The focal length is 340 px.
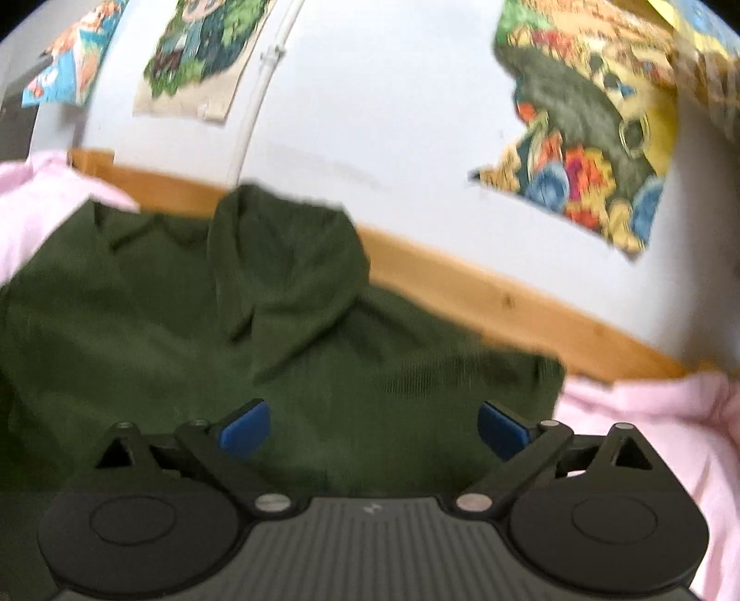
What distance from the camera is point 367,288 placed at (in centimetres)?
29.5

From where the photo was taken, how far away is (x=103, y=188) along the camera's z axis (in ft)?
1.082

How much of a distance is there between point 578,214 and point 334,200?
29.8cm

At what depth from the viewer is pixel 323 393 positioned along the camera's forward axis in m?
0.266

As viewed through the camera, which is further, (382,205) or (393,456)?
(382,205)

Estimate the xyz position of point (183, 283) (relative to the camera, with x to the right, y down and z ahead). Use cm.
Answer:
(-19.7, -4.0, 30.8)

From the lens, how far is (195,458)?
0.222 feet

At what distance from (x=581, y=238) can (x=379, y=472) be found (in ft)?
1.117

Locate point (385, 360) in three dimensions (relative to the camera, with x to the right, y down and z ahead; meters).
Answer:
(0.006, 0.033, 0.293)

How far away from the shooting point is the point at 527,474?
0.064m

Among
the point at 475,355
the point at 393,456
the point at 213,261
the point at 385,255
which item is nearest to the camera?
the point at 393,456

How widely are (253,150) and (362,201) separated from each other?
17.8 centimetres

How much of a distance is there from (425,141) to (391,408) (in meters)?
0.301

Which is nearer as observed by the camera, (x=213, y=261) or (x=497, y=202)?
(x=213, y=261)

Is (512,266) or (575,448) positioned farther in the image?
(512,266)

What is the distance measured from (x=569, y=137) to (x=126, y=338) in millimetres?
510

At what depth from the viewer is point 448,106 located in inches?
13.45

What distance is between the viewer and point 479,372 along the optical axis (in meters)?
0.251

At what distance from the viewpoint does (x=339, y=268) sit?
0.953 ft

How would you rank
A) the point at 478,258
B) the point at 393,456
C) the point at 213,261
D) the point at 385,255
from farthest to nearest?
1. the point at 478,258
2. the point at 385,255
3. the point at 213,261
4. the point at 393,456

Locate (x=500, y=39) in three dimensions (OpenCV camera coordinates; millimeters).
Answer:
(151, -349, 295)

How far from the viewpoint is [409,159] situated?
0.371 m

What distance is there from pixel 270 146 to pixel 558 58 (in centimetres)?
39.5
